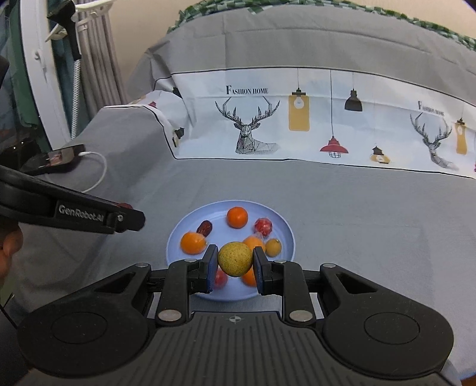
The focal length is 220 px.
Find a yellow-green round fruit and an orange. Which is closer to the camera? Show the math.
Yellow-green round fruit: at (235, 256), depth ≈ 12.5 cm
Orange: at (237, 216), depth ≈ 37.9 cm
Depths: 12.5 < 37.9
Answer: yellow-green round fruit
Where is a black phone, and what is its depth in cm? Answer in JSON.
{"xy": [63, 160], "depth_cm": 31.0}
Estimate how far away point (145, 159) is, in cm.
49.6
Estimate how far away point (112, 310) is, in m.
0.054
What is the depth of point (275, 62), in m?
0.561
